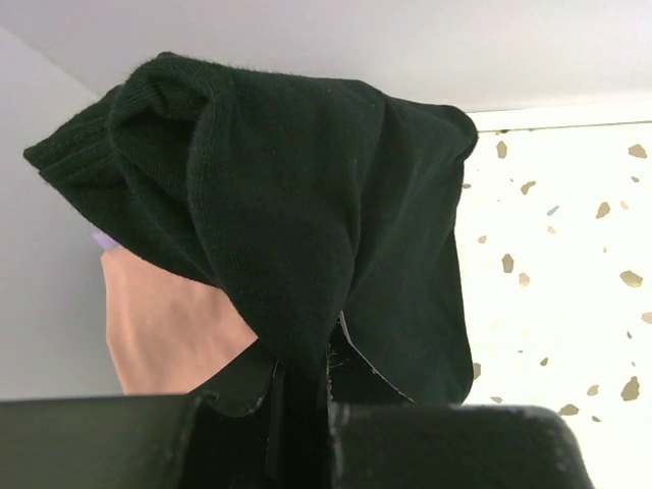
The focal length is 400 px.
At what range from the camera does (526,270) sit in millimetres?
392

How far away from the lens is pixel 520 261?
1.295 feet

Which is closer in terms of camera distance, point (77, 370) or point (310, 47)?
point (310, 47)

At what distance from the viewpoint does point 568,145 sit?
1.318 feet

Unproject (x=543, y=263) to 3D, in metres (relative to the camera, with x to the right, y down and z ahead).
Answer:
(0.209, 0.015, 0.391)

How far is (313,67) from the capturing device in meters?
0.351

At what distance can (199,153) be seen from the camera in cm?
7.9

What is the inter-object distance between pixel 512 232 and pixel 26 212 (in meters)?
0.443

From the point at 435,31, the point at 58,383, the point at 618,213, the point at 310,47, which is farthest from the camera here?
the point at 618,213

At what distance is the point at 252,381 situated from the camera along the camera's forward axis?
0.261ft

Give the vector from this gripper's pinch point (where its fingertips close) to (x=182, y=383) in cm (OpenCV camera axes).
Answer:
(-11.5, 8.7, 17.6)

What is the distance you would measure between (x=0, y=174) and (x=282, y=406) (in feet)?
1.166

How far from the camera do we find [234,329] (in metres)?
0.329

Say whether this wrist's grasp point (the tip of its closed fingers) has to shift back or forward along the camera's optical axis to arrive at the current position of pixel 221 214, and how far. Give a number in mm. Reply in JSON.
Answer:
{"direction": "back", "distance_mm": 66}

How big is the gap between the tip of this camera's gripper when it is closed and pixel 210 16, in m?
0.252

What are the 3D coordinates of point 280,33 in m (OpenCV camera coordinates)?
(-0.040, -0.165, 0.304)

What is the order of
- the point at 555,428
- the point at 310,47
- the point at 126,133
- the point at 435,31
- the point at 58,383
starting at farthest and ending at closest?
the point at 58,383 → the point at 310,47 → the point at 435,31 → the point at 126,133 → the point at 555,428

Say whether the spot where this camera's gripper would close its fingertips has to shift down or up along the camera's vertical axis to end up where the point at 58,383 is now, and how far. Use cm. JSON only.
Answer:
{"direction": "down", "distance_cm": 9.8}

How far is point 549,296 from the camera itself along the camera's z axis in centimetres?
38.6

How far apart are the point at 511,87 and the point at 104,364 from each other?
49.0 cm

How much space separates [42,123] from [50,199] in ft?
0.214

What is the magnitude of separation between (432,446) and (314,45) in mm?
340

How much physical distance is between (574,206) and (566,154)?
0.178 ft

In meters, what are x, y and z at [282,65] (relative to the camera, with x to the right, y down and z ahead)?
(-0.044, -0.161, 0.349)

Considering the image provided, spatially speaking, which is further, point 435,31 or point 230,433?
point 435,31

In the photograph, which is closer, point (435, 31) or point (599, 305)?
point (435, 31)

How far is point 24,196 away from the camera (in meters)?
0.325
